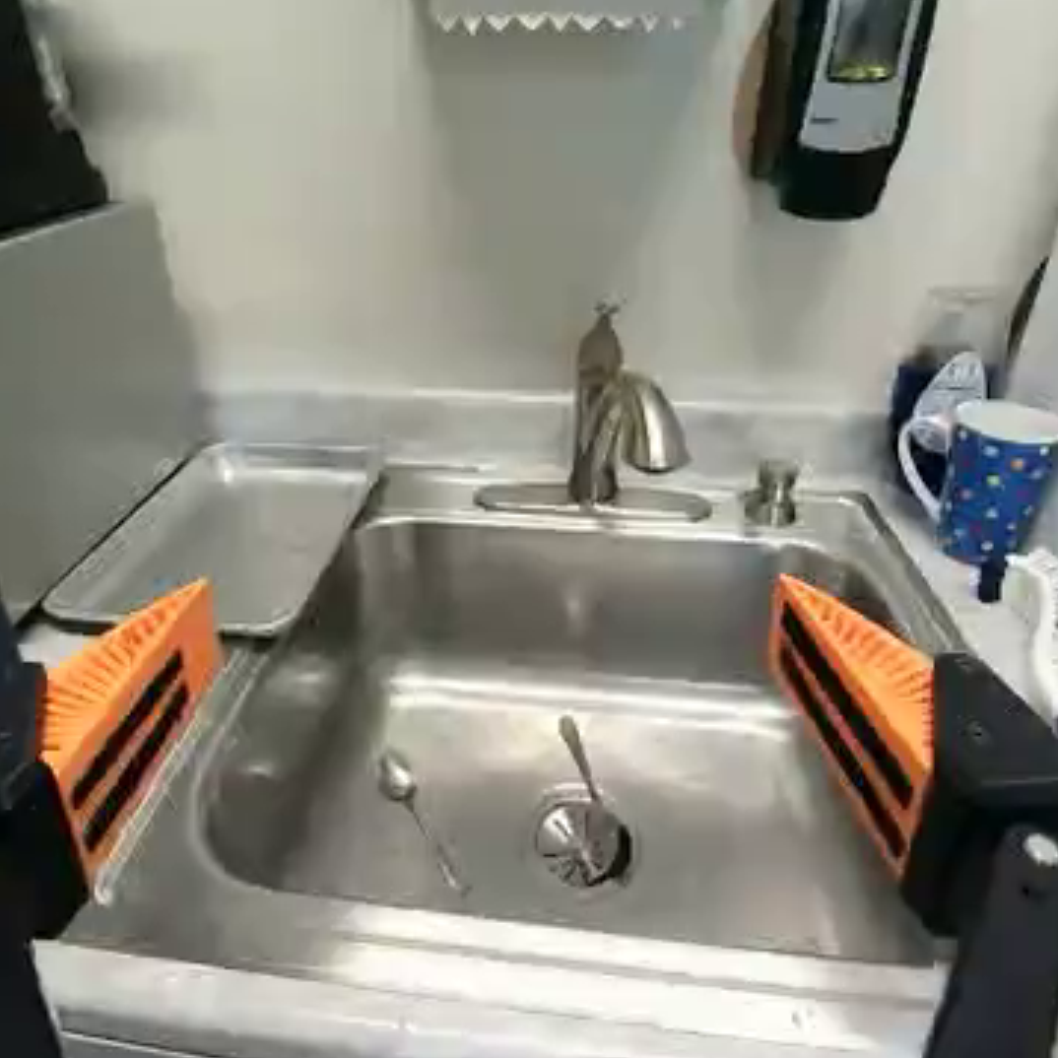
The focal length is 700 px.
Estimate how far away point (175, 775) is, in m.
0.482
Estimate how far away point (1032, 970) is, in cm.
8.6
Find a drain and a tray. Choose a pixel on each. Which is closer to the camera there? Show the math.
Drain: at (583, 843), depth ≈ 64.1 cm
Tray: at (255, 518), depth ≈ 75.5 cm
Compare the depths: 64.1 < 75.5
Answer: drain
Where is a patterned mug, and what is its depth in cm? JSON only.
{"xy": [1009, 444], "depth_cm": 59.1}
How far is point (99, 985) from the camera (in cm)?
36.8
